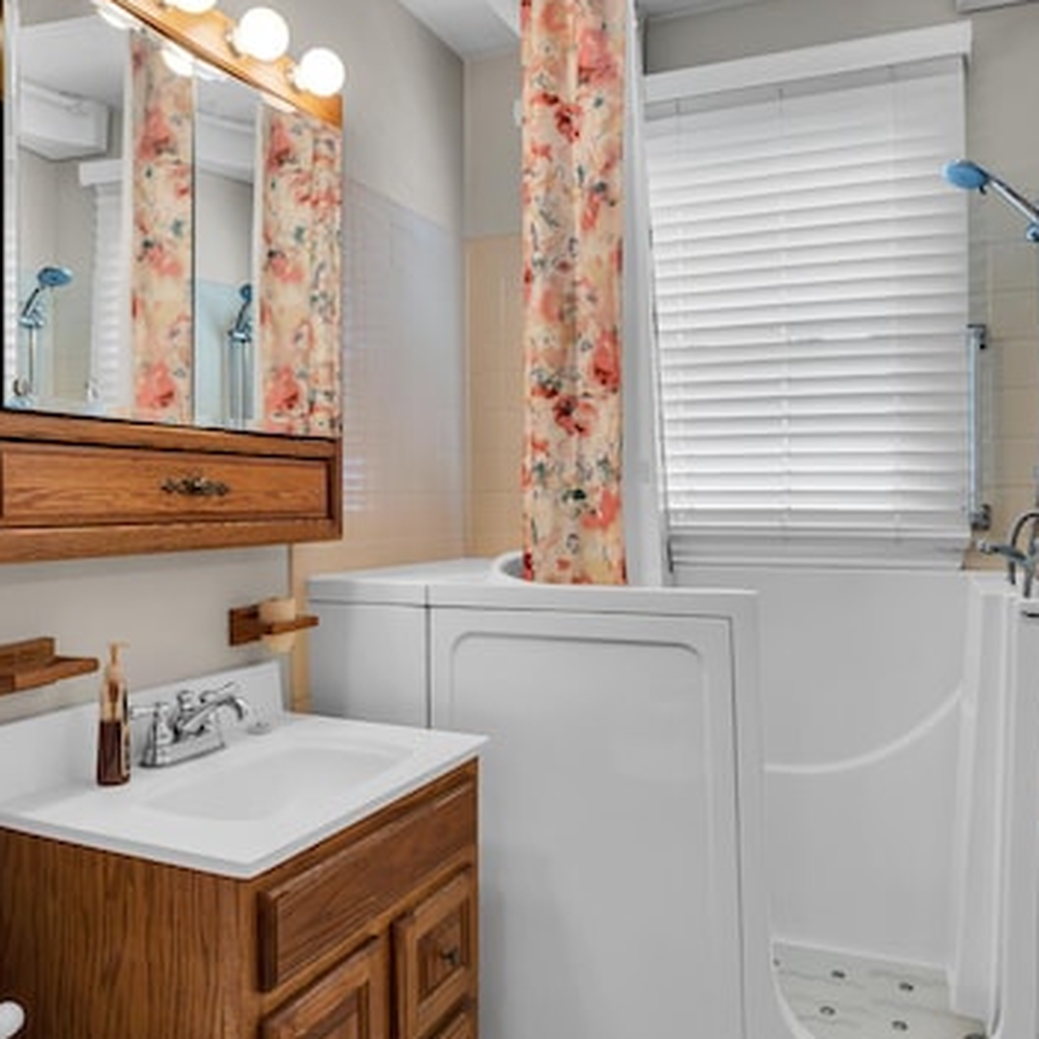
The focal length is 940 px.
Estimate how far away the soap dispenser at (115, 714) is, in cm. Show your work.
Edges: (113, 643), (112, 786)
Real size ≈ 21.7 cm
Size in the image = √((113 − 112)² + (786 − 643)²) = 143 px
Distance from the camera = focal length × real size ÷ size in the image = 940 × 21.7 ÷ 143 = 142.6 cm
